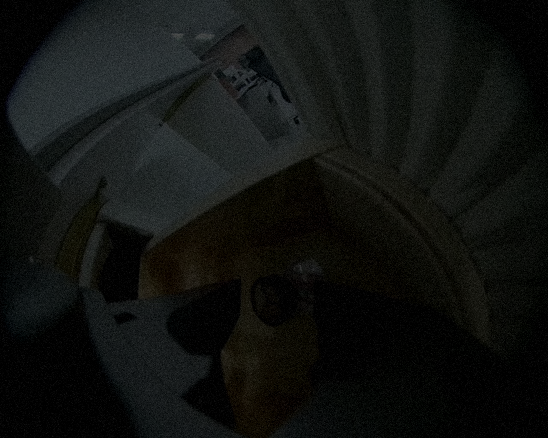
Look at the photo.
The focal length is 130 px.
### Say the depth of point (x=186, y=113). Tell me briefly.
Its depth is about 32.5 cm.

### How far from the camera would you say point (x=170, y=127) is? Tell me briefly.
That's 36.3 cm.

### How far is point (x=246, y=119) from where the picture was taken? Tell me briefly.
Roughly 49.8 cm.

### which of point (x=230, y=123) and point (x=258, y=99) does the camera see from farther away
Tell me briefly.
The more distant is point (x=258, y=99).

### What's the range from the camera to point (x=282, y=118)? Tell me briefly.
It's 142.1 cm away.

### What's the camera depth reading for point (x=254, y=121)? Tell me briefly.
Point (x=254, y=121) sits about 133.9 cm away.

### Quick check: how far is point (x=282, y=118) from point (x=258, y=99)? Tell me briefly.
Straight line: 42.2 cm.

